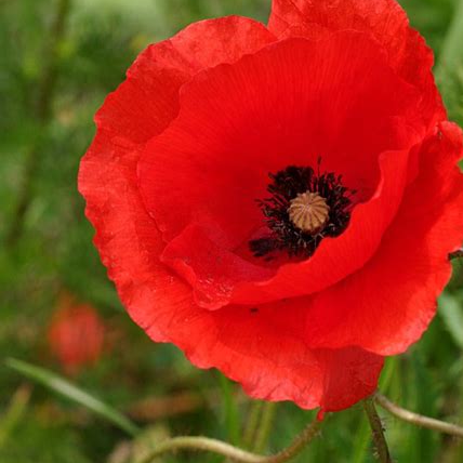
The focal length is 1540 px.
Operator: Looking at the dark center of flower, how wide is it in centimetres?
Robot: 2.2cm
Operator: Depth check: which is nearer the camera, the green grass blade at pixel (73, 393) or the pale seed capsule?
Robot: The pale seed capsule
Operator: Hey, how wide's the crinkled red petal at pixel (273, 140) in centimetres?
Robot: 5.1cm
